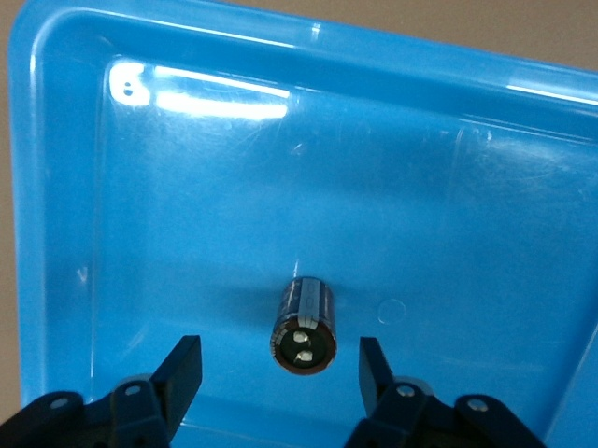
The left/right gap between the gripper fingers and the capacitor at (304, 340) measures 1 centimeter right.
